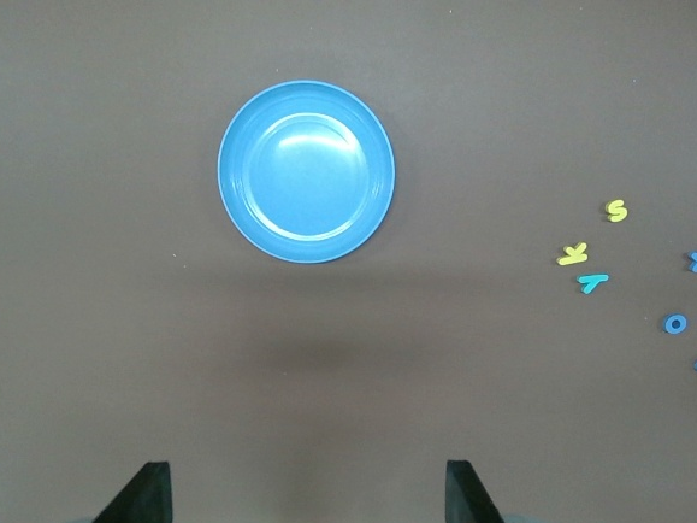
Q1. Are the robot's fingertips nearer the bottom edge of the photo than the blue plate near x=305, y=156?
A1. yes

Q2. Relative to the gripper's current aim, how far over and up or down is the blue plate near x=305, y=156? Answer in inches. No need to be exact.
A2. left 1 inch, up 7 inches

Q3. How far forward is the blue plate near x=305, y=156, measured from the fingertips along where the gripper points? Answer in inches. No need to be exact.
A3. 15 inches

